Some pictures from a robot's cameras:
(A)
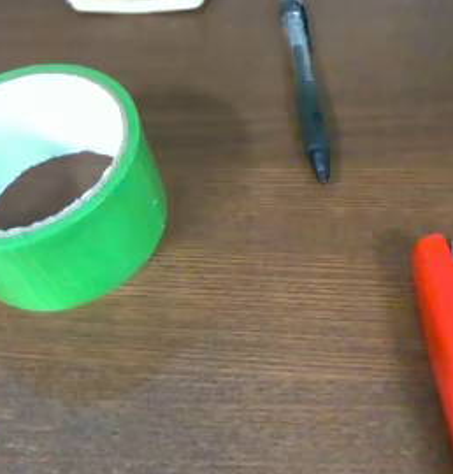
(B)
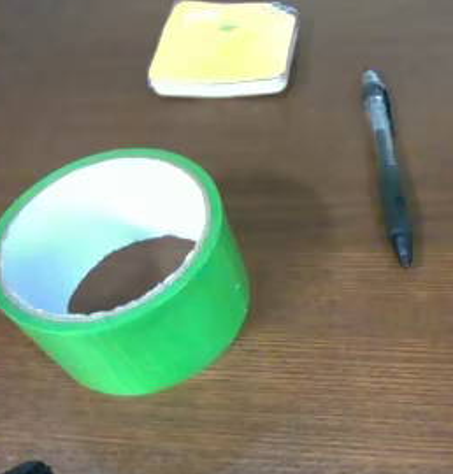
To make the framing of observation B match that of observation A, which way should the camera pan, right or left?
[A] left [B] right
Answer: [B] right
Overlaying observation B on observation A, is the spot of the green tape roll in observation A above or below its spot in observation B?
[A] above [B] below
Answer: [A] above
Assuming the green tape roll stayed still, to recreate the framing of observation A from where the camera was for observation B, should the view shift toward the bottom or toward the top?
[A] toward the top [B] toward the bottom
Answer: [B] toward the bottom
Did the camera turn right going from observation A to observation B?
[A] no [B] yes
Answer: [A] no
